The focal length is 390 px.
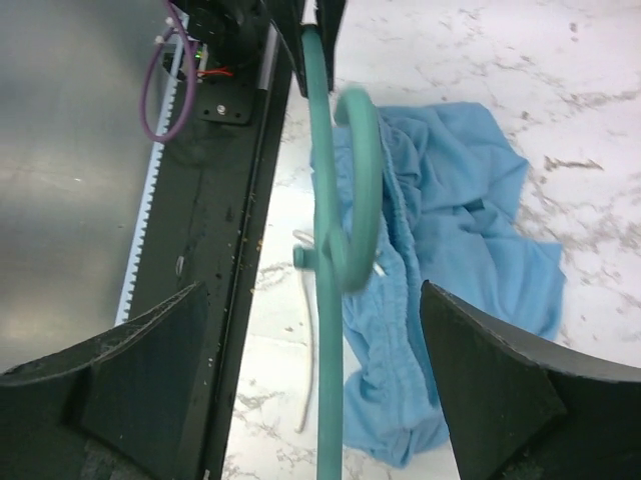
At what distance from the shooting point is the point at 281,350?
0.43m

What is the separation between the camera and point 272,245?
454mm

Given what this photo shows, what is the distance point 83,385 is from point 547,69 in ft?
1.80

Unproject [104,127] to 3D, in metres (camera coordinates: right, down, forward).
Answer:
(-0.272, -0.145, 0.494)

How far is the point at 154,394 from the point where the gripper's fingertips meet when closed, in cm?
6.6

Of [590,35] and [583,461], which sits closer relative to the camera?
[583,461]

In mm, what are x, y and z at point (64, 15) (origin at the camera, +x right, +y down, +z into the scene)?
(-347, -308, 529)

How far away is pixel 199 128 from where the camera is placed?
0.48 metres

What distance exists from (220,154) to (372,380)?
309mm

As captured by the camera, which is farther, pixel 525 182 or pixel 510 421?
pixel 525 182

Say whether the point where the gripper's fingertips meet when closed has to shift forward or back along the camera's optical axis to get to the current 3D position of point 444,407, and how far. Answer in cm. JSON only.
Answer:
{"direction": "back", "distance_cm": 2.4}

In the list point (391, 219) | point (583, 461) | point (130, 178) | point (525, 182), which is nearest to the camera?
point (583, 461)

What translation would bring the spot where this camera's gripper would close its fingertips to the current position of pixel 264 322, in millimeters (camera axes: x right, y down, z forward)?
(-59, 71, 292)

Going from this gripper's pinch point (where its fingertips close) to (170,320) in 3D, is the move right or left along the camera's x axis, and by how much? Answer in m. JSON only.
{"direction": "left", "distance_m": 0.041}

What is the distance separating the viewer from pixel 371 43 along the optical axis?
19.03 inches

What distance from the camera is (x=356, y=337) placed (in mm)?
414

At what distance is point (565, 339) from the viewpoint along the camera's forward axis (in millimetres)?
409

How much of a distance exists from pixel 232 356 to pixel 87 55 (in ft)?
1.44

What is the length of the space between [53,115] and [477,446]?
599mm

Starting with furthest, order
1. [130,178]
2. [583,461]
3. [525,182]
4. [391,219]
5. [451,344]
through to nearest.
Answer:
[130,178]
[525,182]
[391,219]
[451,344]
[583,461]

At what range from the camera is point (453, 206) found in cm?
40.8

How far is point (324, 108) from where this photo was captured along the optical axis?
0.21 metres

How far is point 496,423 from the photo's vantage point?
0.289 feet

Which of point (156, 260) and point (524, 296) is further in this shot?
point (156, 260)

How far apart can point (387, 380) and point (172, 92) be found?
423 millimetres

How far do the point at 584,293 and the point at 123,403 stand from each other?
0.47 m

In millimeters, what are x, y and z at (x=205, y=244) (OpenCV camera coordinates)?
(-132, 4, 458)
